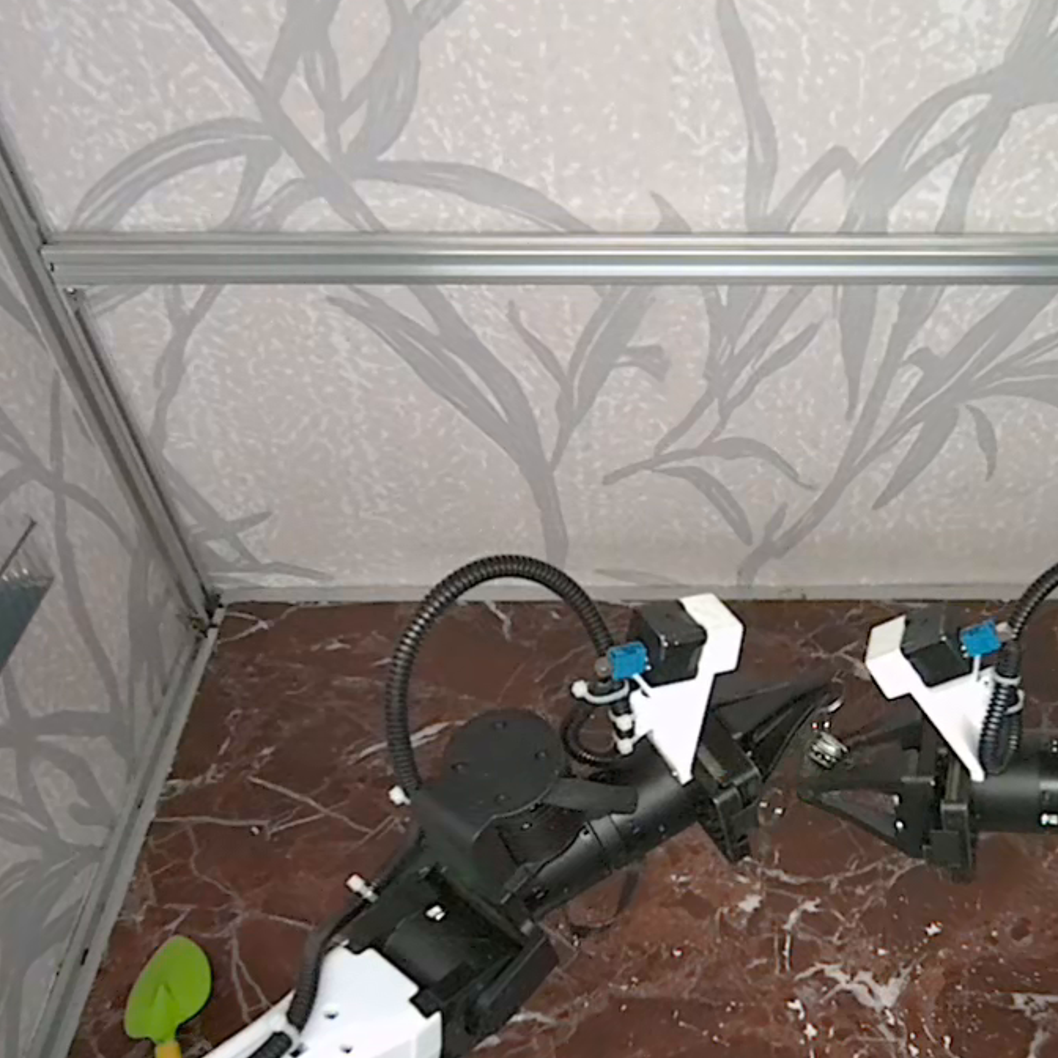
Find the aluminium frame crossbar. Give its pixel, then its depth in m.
(68, 260), 0.942 m
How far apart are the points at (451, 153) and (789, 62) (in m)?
0.27
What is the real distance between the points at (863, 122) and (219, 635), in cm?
80.4
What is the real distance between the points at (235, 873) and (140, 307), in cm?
50.1
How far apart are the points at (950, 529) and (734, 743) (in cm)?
69.4
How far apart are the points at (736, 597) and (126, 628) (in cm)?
61.9
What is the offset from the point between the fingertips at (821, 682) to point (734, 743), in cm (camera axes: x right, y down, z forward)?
-5.0, 3.2, -4.7
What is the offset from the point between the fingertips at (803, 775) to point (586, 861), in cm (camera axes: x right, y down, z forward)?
-11.8, 3.8, -8.6
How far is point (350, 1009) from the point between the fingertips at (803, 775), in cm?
28.3
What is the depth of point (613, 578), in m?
1.27
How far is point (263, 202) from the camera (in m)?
0.94
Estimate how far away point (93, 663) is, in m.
1.08
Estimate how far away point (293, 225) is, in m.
0.96
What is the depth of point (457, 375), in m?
1.07
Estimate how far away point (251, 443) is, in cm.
112.3
